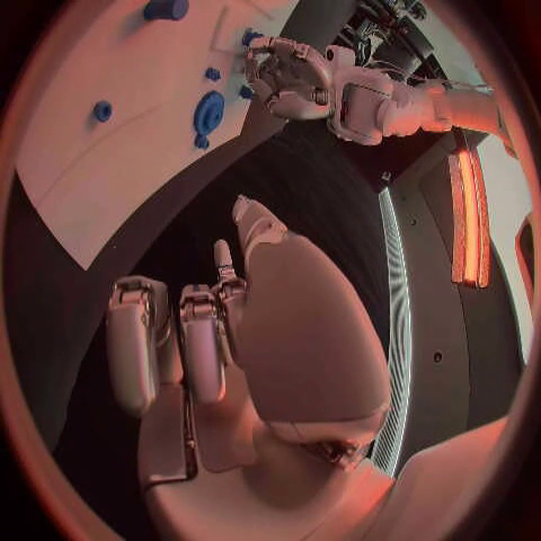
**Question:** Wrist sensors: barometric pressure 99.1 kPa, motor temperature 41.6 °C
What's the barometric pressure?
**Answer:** The barometric pressure is 99.1 kPa.

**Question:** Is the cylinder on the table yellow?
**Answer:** No, it's blue.

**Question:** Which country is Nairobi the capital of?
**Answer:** Kenya.

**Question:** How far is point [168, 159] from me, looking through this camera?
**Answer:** 7.0 inches

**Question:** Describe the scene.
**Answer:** A fisheye view shows a robot hand with thick, pale fingers in the foreground and another robot hand and arm near the top. A pale table at the upper left holds several blue parts, including a cylinder and some round pieces. A glowing orange-red light strip is on the right.

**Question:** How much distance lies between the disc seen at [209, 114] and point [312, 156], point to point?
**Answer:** 59.2 inches

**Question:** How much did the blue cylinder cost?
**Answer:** I can't tell its price from a photo.

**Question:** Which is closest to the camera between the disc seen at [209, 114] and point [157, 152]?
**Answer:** point [157, 152]

